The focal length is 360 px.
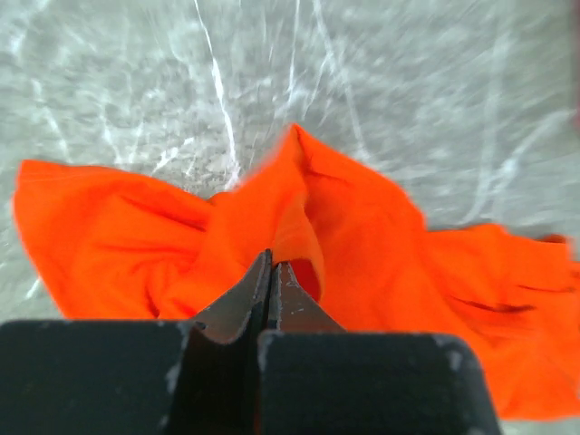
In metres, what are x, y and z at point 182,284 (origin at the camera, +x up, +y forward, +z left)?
(-0.047, 0.257, 0.077)

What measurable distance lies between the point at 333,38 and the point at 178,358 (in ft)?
1.046

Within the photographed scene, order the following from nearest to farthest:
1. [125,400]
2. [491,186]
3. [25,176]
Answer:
[125,400], [25,176], [491,186]

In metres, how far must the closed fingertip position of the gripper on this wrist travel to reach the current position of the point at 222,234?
0.115

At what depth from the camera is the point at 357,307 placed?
0.943ft

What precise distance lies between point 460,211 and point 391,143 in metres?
0.093

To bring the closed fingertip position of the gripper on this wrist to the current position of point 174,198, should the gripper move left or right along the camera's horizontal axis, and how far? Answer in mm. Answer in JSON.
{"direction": "left", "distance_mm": 79}

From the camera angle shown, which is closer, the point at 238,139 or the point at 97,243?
the point at 97,243

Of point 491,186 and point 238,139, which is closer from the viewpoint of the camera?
point 238,139

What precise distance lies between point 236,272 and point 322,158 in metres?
0.113

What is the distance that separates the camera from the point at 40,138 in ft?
0.841

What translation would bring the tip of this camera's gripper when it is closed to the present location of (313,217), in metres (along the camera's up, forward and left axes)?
(0.019, 0.137, -0.026)

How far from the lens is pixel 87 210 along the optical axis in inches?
9.97

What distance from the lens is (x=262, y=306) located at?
0.091m

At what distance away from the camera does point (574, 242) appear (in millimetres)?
358

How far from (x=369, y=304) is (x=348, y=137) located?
141mm

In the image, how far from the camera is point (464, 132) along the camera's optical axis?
0.329 metres

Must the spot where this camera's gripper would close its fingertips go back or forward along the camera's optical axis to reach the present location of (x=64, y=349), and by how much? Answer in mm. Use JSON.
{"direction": "back", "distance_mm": 117}

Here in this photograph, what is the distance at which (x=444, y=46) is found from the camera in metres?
0.324

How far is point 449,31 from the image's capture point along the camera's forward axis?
0.325m

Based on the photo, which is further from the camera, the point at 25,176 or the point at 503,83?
the point at 503,83

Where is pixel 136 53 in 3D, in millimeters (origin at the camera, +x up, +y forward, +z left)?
(128, 269, 117)

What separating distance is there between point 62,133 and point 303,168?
0.597 ft

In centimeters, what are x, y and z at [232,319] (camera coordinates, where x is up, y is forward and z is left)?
(-2.3, 8.1, 1.3)

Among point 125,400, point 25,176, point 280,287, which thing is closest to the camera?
point 125,400

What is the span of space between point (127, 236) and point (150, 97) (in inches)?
4.24

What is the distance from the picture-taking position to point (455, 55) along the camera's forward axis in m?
0.326
